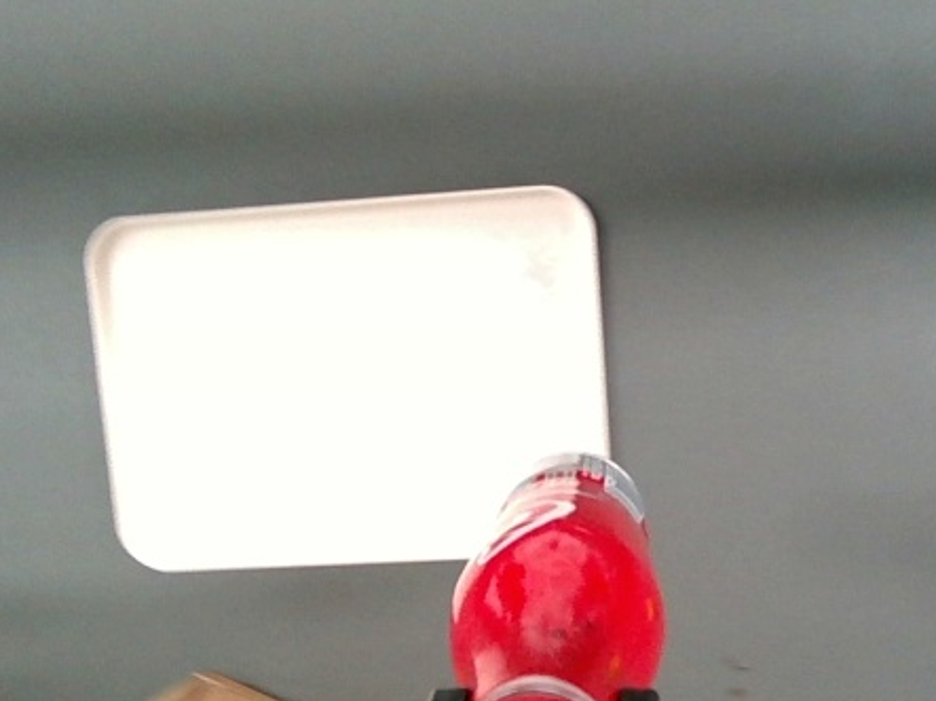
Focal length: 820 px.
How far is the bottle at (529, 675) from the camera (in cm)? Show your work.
Real span ~ 4.1 cm
Opposite edges: (457, 673), (651, 681)
Apparent span = sqrt((651 - 457)**2 + (681 - 673)**2) = 194 px
Distance from the camera = focal length * real span / apparent span = 820 * 4.1 / 194 = 17.3 cm
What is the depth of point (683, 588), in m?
0.609
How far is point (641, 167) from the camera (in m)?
0.575
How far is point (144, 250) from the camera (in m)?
0.603
